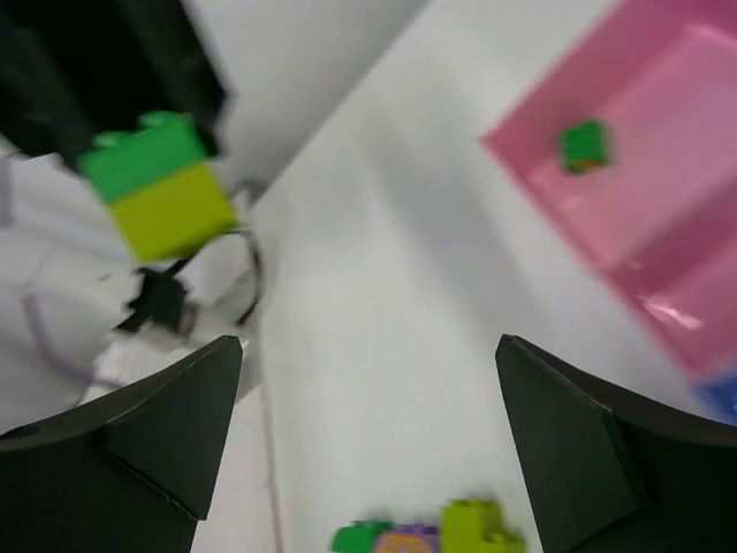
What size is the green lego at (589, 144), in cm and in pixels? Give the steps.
True span ~ 3.5 cm
Opposite edges: (560, 155), (607, 139)
Span in pixels = sqrt((607 - 560)**2 + (155 - 139)**2) = 50 px
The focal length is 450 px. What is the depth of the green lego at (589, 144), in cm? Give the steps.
Depth = focal length * true span / span in pixels = 450 * 3.5 / 50 = 31.5 cm
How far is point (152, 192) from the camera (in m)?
0.135
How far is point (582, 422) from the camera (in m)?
0.092
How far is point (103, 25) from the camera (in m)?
0.188
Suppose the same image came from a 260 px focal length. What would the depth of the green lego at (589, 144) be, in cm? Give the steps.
Depth = focal length * true span / span in pixels = 260 * 3.5 / 50 = 18.2 cm
